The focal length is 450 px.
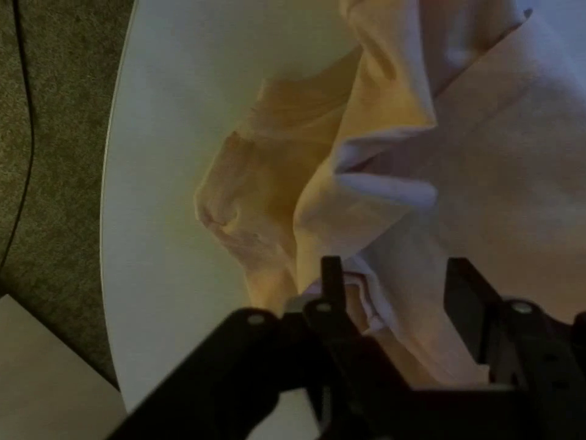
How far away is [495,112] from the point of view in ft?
0.610

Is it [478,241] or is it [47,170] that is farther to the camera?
[47,170]

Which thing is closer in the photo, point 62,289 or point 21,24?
point 21,24

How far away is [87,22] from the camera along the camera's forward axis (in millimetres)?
1101

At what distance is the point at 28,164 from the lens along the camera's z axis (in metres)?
1.370

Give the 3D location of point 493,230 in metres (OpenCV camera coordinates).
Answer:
(0.097, 0.005, 0.212)

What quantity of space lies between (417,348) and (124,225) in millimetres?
215

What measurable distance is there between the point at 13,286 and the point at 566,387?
1.906 metres

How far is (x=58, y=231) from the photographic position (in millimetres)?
1465

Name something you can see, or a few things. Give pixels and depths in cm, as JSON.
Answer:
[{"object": "shirt", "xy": [544, 201], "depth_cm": 19.7}]

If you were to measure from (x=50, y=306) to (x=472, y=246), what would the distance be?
5.762 feet

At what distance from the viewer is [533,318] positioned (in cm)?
11.8

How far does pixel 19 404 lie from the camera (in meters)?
1.497

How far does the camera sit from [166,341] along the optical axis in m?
0.369

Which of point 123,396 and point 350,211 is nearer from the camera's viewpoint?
point 350,211

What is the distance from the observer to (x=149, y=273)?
0.338 meters

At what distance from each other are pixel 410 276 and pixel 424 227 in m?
0.031

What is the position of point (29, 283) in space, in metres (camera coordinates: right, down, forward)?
(-0.928, 0.224, 1.627)
